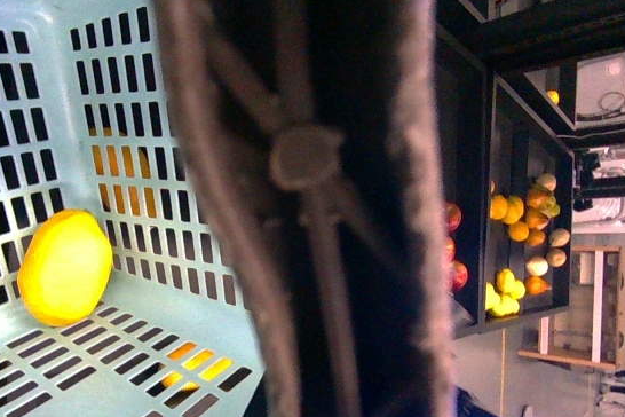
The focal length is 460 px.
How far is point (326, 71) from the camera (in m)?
0.070
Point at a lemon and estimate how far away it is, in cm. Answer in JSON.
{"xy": [64, 267], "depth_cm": 29.8}
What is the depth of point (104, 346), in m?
0.298
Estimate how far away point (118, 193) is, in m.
0.317
